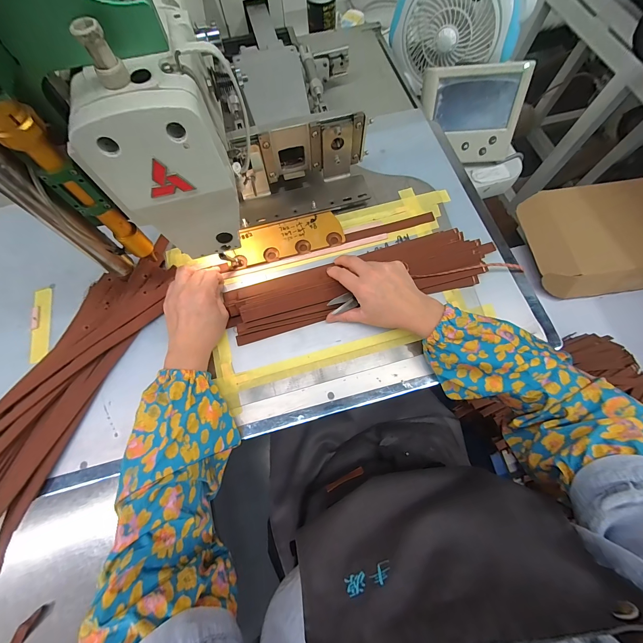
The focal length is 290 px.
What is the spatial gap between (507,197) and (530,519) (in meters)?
1.55

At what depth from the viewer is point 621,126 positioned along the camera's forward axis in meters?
1.36

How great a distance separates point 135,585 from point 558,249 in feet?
3.23

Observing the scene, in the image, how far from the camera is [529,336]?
368mm

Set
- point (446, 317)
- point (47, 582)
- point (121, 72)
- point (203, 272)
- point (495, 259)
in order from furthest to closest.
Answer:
point (47, 582)
point (495, 259)
point (203, 272)
point (446, 317)
point (121, 72)

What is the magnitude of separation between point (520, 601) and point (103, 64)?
17.76 inches

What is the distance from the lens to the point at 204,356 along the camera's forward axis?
37.3cm

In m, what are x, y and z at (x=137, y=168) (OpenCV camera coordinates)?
(-0.145, -0.120, 0.230)

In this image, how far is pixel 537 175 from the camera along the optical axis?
124.5cm

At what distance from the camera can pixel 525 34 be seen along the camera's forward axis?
106.7 cm

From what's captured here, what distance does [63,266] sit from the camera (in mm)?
463

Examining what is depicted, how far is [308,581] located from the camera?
244 mm

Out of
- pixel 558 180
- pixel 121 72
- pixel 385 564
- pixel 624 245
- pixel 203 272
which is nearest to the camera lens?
pixel 121 72

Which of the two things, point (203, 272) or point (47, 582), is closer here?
point (203, 272)

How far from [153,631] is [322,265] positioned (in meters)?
0.41

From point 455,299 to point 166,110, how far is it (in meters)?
0.40

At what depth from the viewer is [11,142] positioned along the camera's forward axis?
0.21 metres

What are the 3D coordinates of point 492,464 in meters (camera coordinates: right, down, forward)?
(0.395, 0.331, 0.678)

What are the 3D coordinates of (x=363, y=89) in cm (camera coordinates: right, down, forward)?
(8.7, -48.1, 60.7)

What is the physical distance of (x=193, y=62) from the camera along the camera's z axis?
0.24 meters

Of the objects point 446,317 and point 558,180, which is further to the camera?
point 558,180

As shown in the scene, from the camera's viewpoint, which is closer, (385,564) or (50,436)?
(385,564)

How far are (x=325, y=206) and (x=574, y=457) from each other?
0.43m
